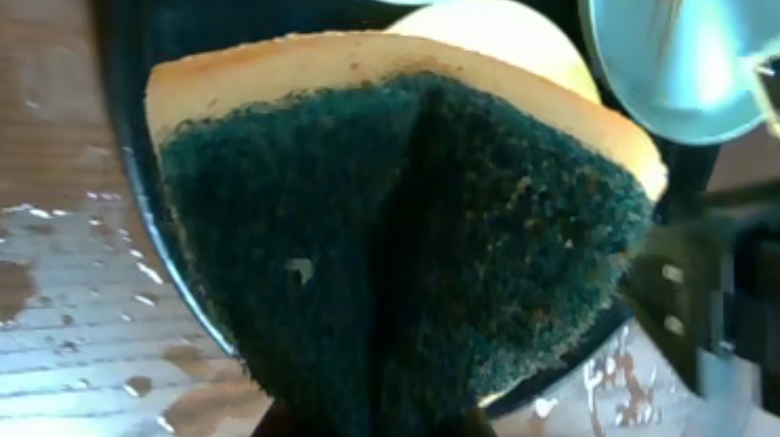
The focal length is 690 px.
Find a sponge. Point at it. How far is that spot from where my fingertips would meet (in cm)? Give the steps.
Where the fingertips would meet: at (364, 375), depth ≈ 9.5 cm
Sponge: at (411, 194), depth ≈ 7.0 cm
Forward = object depth - fingertip depth = 7.0 - 9.5 = -2.5 cm
Right of the fingertips ≈ 0.5 cm
Down from the fingertips ≈ -2.8 cm
Distance = sqrt(forward^2 + right^2 + down^2) = sqrt((-2.5)^2 + 0.5^2 + (-2.8)^2) = 3.8 cm
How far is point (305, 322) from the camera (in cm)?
6.8
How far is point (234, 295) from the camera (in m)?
0.068
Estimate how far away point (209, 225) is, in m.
0.067
